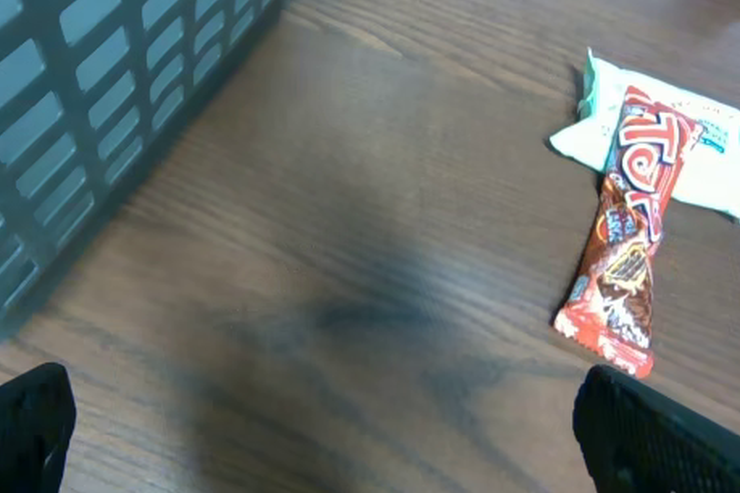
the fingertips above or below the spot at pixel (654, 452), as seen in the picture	Above.
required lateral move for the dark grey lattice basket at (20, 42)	Left.
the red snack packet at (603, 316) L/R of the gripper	Right.
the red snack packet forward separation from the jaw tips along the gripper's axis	15.1 cm.
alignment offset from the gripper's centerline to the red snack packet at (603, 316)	Right: 15.0 cm, then down: 9.9 cm.
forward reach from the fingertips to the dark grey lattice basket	7.9 cm.
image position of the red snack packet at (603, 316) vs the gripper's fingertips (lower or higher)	Higher.
